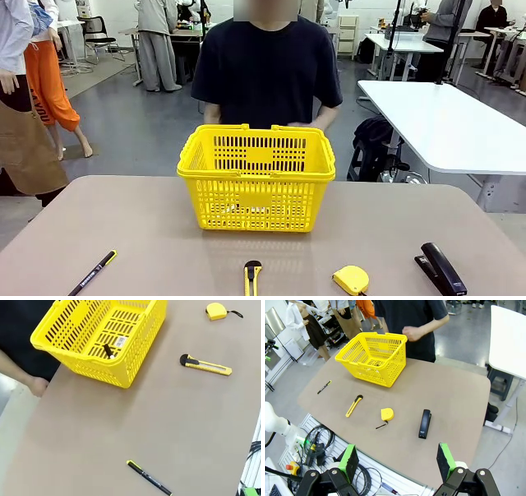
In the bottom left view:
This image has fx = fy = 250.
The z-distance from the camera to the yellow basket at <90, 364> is 21 in.
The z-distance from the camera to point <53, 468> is 24 in.
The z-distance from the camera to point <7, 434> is 69 in.
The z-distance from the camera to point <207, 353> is 26 in.
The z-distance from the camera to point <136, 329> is 20 in.
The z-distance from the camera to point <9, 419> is 71 in.
